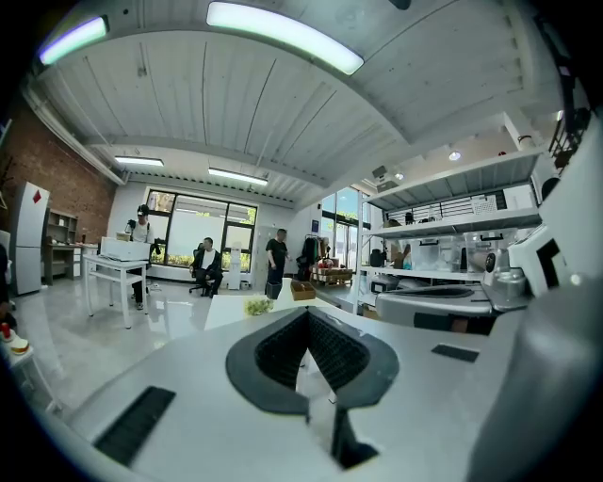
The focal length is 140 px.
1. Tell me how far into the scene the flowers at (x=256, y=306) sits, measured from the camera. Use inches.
27.0 in
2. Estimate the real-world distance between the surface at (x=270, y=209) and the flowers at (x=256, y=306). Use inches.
158.7 in
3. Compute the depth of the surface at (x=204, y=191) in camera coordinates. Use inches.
136.2 in
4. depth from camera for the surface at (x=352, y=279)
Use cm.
463.2 cm
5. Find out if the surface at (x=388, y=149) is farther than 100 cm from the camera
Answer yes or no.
yes
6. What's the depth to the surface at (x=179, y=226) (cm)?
331.1 cm
